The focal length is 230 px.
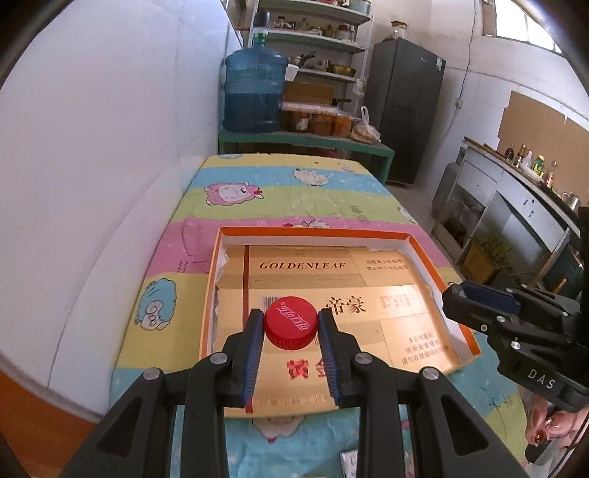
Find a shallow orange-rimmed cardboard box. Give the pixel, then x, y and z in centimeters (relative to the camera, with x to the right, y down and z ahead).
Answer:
[392,300], at (12.8, 5.5, 26.4)

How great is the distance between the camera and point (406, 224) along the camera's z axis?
1.404 ft

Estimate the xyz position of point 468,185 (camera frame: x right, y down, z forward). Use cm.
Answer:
(109.5, -44.6, 103.5)

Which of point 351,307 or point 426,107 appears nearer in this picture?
point 351,307

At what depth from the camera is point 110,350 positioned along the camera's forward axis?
0.535 ft

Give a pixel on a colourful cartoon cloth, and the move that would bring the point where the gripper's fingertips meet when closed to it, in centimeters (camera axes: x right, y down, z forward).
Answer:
(280,191), offset (-2.4, -17.0, 32.5)

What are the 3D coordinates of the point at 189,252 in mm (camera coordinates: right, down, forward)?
(-144, -6, 295)

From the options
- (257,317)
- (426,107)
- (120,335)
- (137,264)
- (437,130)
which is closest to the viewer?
(257,317)

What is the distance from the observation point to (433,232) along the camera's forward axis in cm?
140.7

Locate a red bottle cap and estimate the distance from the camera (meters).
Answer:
(292, 327), 0.116 meters

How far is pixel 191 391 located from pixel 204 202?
390mm

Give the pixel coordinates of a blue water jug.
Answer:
(256, 92)

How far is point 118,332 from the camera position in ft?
0.61

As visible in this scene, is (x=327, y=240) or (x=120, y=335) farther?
(x=327, y=240)

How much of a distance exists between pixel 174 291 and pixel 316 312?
0.20 metres

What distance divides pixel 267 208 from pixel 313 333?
1.041 feet

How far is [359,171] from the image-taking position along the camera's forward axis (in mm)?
635

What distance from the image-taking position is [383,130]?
1.63 meters

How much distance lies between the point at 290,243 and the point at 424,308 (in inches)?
8.18

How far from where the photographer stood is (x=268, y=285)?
259mm

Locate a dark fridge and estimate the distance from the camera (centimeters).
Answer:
(403,110), 149.9 centimeters

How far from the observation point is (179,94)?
0.32 m

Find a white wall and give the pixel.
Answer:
(110, 147)
